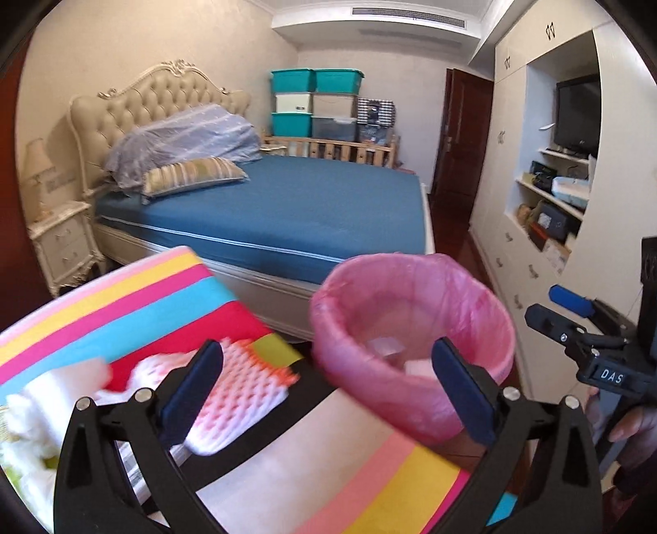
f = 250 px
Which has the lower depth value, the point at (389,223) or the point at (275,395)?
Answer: It's the point at (275,395).
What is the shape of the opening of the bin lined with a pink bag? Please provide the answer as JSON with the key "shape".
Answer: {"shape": "round"}
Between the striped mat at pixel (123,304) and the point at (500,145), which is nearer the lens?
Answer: The striped mat at pixel (123,304) is in front.
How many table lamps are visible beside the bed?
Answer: One lamp
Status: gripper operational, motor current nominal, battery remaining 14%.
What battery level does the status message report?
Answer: 14% remaining
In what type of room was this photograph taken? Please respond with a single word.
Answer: Bedroom
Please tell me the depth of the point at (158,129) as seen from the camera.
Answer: I'd estimate 45.2 in.
